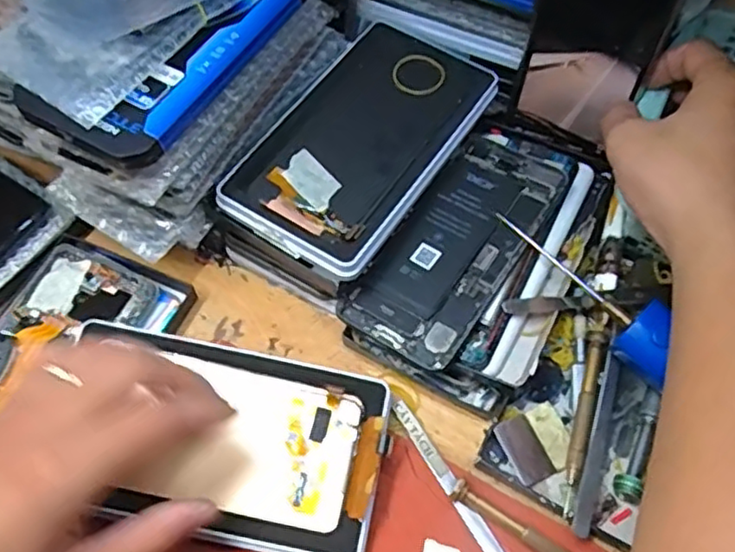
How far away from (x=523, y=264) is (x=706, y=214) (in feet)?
0.38

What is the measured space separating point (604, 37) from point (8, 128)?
373 mm

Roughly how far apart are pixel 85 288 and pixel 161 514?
0.17 meters

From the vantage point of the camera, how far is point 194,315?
1.357 ft

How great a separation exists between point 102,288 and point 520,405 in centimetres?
26.1

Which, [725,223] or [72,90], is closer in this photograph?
[725,223]

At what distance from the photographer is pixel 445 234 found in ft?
1.33

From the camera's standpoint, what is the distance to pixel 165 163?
341mm

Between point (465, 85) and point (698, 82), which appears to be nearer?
point (698, 82)

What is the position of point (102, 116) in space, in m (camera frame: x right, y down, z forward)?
(-0.130, -0.078, 0.323)

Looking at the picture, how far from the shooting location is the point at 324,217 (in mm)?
384

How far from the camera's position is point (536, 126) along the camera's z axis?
1.460ft

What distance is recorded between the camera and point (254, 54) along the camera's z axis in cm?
36.8

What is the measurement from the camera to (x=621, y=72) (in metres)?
0.40

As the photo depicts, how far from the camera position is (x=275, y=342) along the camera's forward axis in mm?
407

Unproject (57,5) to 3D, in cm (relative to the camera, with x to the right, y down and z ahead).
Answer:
(-16.1, -14.1, 34.3)

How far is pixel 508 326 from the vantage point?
384 mm

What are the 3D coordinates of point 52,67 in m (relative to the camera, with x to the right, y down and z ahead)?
(-0.159, -0.105, 0.333)

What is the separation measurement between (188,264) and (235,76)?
0.13 meters

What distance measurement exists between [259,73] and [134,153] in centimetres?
10.0

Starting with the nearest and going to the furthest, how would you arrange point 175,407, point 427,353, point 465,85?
point 175,407
point 427,353
point 465,85

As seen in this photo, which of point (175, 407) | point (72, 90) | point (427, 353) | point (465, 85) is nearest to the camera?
point (175, 407)

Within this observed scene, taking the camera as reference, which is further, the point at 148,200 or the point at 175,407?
the point at 148,200
